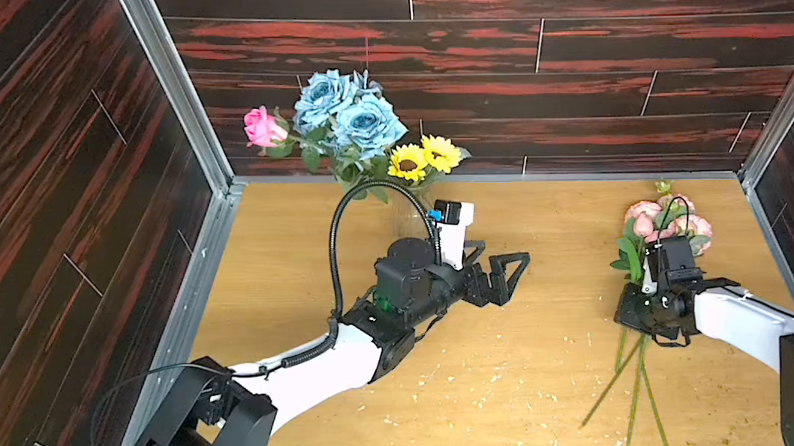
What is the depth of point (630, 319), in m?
0.877
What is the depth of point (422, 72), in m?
1.030
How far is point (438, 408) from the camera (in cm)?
90.2
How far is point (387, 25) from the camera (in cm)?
95.8
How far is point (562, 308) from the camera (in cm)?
102.6
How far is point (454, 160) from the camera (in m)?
0.951
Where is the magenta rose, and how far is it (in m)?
(263, 129), 0.744 m
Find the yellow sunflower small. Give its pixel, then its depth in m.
(442, 153), 0.962 m
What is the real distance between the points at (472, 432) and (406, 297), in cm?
33.5
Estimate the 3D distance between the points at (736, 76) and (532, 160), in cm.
42.8
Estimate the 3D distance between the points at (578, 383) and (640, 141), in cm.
54.3
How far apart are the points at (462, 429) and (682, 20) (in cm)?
78.6
